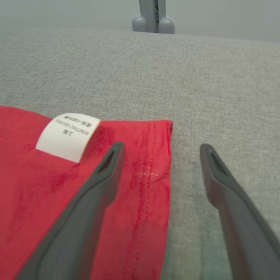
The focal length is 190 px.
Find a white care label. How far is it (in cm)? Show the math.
Position in the image: (67, 136)
Endpoints: (58, 156), (76, 113)
Size in pixels = sqrt((76 - 58)^2 + (156 - 113)^2) = 47 px
True size: about 2.9 cm
Distance from the camera = focal length * true size / size in pixels = 190 * 2.9 / 47 = 11.7 cm
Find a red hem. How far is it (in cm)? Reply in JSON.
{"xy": [149, 163], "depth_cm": 11.6}
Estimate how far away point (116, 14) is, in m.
0.466
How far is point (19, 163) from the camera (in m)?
0.117
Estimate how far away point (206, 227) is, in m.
0.099
